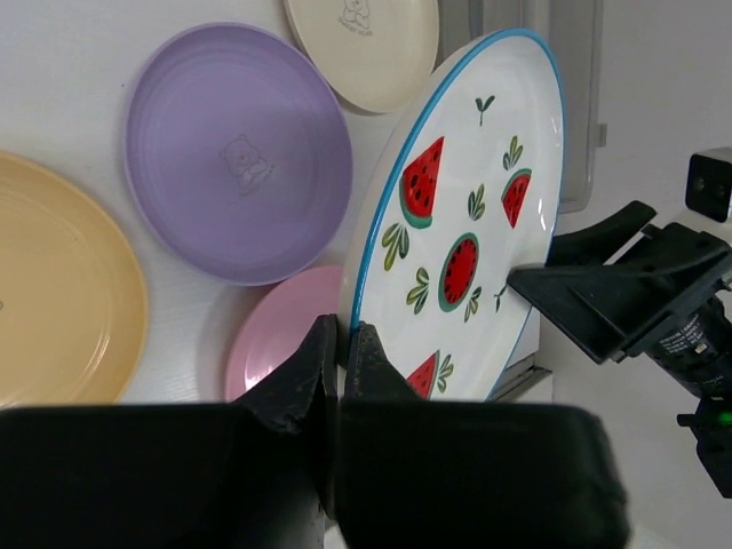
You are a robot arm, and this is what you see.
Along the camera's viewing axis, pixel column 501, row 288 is 10.8in out.
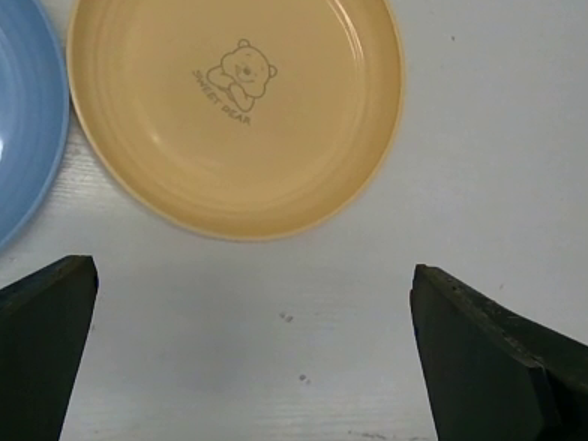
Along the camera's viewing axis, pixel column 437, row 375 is 4.9in out.
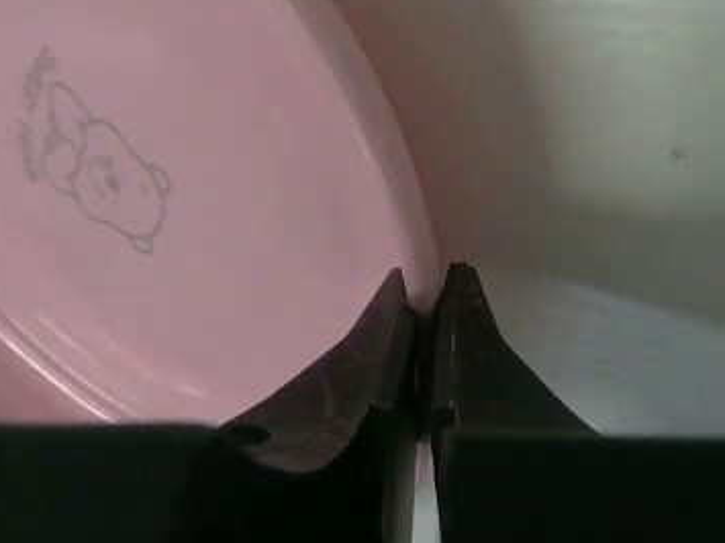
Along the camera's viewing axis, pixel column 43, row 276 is 8.8in out.
